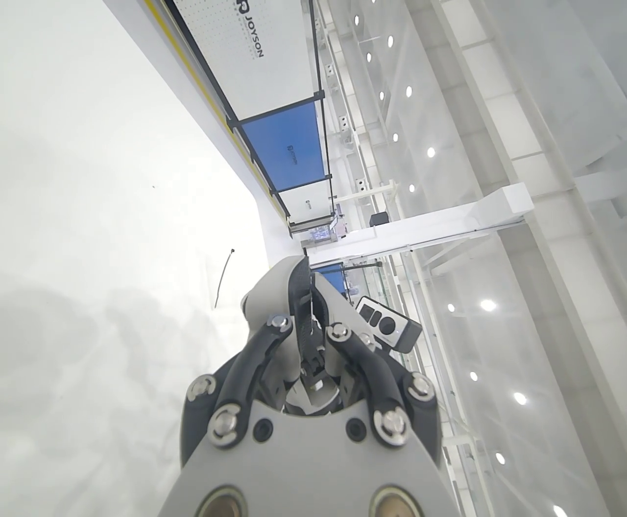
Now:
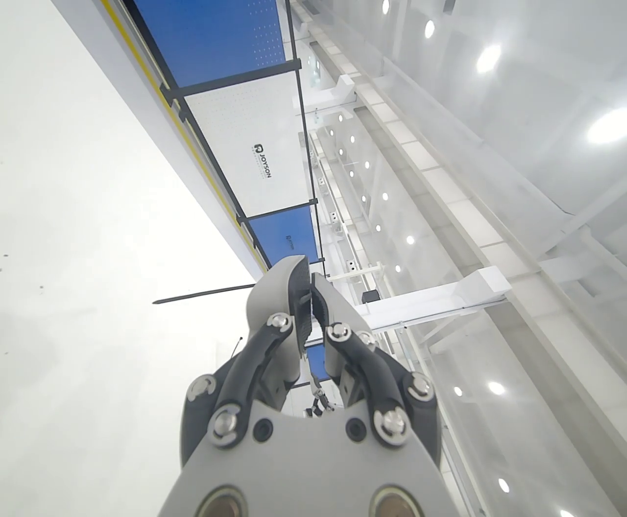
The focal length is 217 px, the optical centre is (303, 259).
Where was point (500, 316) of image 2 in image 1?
[512, 239]
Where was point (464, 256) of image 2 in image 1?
[490, 171]
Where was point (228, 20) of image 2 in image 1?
out of view
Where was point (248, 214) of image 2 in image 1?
[240, 116]
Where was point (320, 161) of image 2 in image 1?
[328, 37]
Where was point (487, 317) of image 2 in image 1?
[497, 240]
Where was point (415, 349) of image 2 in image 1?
[417, 271]
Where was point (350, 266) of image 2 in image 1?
[360, 186]
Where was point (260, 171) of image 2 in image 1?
[249, 47]
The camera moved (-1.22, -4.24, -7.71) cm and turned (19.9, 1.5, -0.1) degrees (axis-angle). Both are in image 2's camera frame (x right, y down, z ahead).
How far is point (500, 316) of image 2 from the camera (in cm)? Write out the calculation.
In image 1: (512, 239)
Lens distortion: small
Without the rotation = (512, 239) rotated by (-19.9, -1.5, 0.1) degrees = (507, 316)
Parallax in x = 507 − 500 = 7 px, too small to triangulate
Estimated depth ≈ 270.5 cm
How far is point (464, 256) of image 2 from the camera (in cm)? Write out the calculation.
In image 1: (490, 171)
Lens distortion: small
Without the rotation = (490, 171) rotated by (-19.9, -1.5, 0.1) degrees = (468, 252)
Parallax in x = 468 − 464 = 4 px, too small to triangulate
Estimated depth ≈ 306.7 cm
